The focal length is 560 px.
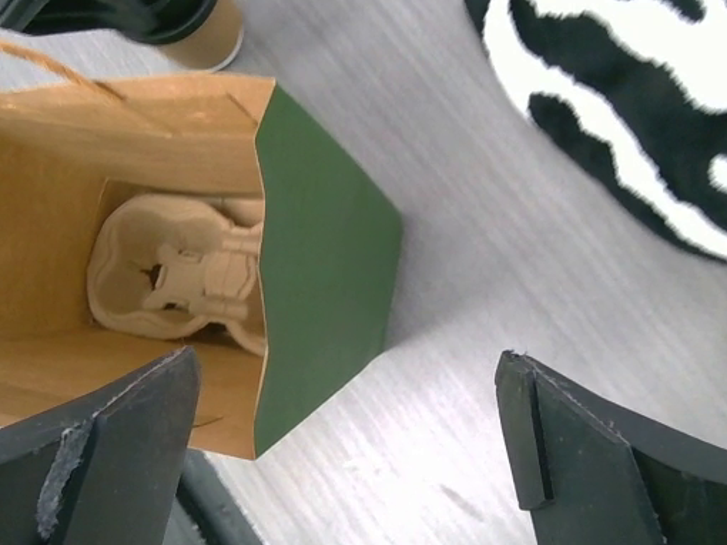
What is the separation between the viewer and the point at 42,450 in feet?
0.25

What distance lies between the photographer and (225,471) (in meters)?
0.44

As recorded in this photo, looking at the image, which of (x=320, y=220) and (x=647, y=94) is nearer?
(x=320, y=220)

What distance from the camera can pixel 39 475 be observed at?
0.07 meters

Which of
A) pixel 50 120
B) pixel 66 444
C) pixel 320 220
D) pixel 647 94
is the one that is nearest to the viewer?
pixel 66 444

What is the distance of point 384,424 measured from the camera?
42.0 cm

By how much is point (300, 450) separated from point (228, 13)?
0.33m

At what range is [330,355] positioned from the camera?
24.4cm

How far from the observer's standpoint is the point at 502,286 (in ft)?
1.34

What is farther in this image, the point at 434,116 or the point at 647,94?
the point at 434,116

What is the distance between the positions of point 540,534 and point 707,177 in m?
0.29

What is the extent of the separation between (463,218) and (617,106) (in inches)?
4.87

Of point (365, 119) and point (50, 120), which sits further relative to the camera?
point (365, 119)

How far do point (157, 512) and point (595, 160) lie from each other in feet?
1.17

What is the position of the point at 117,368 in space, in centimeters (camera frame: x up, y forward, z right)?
(-4.9, 27.9, -12.5)

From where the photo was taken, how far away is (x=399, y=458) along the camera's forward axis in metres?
0.42

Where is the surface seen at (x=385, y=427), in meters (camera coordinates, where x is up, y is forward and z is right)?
(-0.118, 0.420, 0.017)

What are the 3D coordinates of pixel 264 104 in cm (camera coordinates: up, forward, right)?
(5.1, 17.3, -3.0)

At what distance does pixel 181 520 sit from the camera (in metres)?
0.44

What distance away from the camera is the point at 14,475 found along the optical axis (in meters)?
0.07

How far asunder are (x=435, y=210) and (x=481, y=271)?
5.7 centimetres

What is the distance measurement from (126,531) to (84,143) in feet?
0.80

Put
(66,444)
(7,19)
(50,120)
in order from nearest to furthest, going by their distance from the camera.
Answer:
1. (66,444)
2. (50,120)
3. (7,19)
